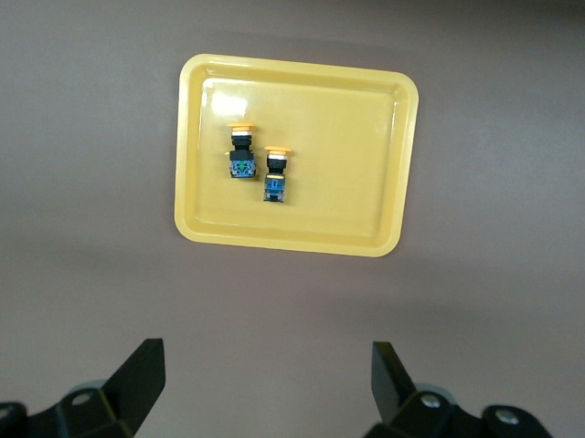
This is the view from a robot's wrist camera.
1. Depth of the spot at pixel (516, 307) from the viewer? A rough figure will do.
568 millimetres
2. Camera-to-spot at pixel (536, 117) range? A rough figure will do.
522 millimetres
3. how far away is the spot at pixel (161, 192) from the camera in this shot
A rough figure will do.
539 millimetres
